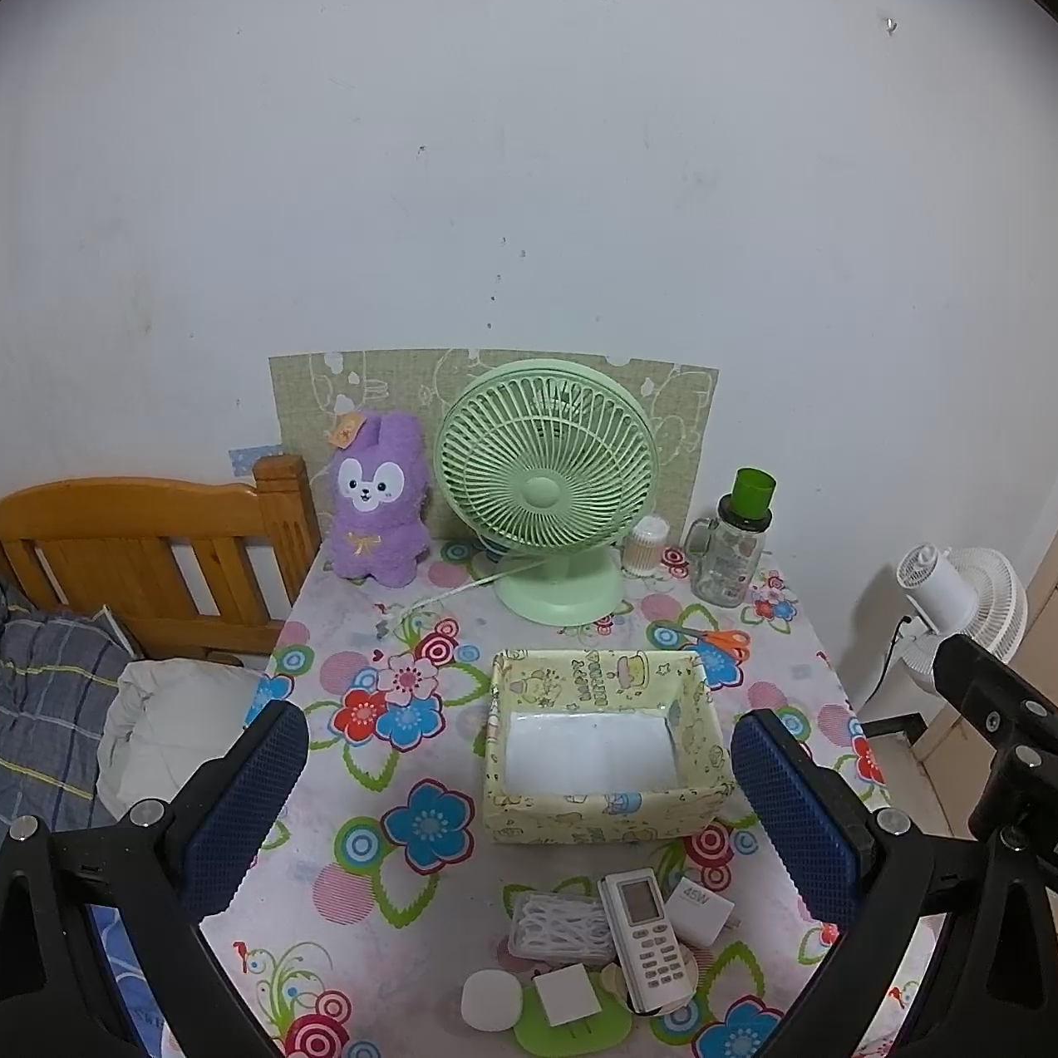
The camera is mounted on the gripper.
Prompt: Okay, the purple plush versus the box: which one's closer to the camera?
Response: The box

Prompt: Tell me if the green desk fan is wider than 47 centimetres. Return a boolean.
Response: False

Prompt: wondering how long the purple plush is
Response: 22.1 centimetres

Prompt: What's the z-distance of the white block @ (568, 996) from the camera?
Response: 27.1 centimetres

